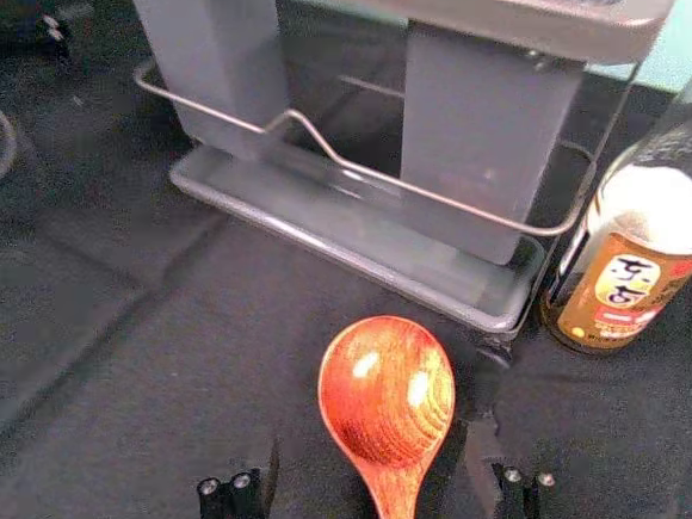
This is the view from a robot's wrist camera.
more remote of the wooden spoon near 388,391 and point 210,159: Point 210,159
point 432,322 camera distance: 25 cm
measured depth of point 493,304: 24 cm
